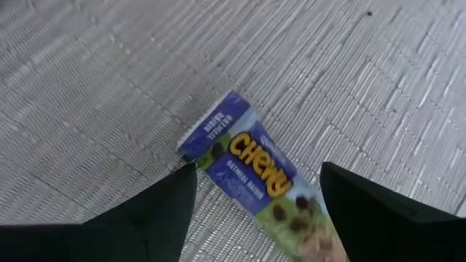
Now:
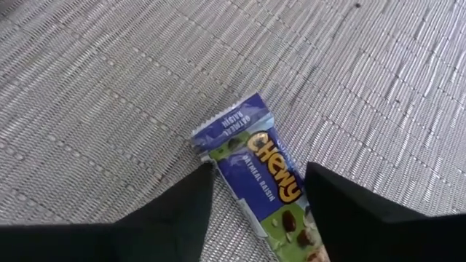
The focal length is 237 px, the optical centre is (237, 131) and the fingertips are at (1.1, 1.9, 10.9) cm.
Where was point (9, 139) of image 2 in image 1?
[25, 122]
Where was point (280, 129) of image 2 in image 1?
[286, 131]
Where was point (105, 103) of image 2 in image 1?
[120, 92]
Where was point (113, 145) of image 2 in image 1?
[127, 135]
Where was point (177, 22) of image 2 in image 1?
[195, 13]
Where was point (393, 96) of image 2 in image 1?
[391, 105]
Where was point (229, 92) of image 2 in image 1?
[242, 91]
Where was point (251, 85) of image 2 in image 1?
[263, 85]
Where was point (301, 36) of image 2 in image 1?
[314, 40]
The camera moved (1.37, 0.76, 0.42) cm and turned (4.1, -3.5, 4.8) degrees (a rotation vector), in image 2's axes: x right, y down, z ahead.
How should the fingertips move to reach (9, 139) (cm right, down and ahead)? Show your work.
Match in image 1: (25, 122)
Lens distortion: small
With the camera's turn undone = (25, 122) rotated by (-4.1, 3.5, -4.8) degrees = (50, 155)
Disparity in x = 50 − 9 = 41 px
Pixels from centre = 50 − 237 = -187 px
Depth = (focal length × move right − pixels from centre × move ahead) ÷ disparity = (237 × 1.37 − (-187) × 0.42) ÷ 41 = (324.69 − (-78.54)) ÷ 41 = 403.23 ÷ 41 = 9.8 cm
Right of the camera = (x − centre x) × depth ÷ focal length = (9 − 237) × 9.8 ÷ 237 = -9.4 cm
Down from the camera = (y − centre y) × depth ÷ focal length = (139 − 131) × 9.8 ÷ 237 = 0.3 cm
From the fingertips = (right, down, depth) − fingertips = (-9.4, 0.3, 9.8) − (1.1, 1.9, 10.9) = (-10.5, -1.6, -1.1) cm
Between the fingers? no
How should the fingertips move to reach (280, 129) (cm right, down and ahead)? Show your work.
Match in image 1: (286, 131)
Lens distortion: small
With the camera's turn undone = (286, 131) rotated by (-4.1, 3.5, -4.8) degrees = (302, 143)
Disparity in x = 302 − 280 = 22 px
Pixels from centre = 302 − 237 = 65 px
Depth = (focal length × move right − pixels from centre × move ahead) ÷ disparity = (237 × 1.37 − 65 × 0.42) ÷ 22 = (324.69 − 27.3) ÷ 22 = 297.39 ÷ 22 = 13.5 cm
Right of the camera = (x − centre x) × depth ÷ focal length = (280 − 237) × 13.5 ÷ 237 = 2.4 cm
Down from the camera = (y − centre y) × depth ÷ focal length = (129 − 131) × 13.5 ÷ 237 = -0.1 cm
From the fingertips = (right, down, depth) − fingertips = (2.4, -0.1, 13.5) − (1.1, 1.9, 10.9) = (1.3, -2.0, 2.6) cm
Between the fingers? no
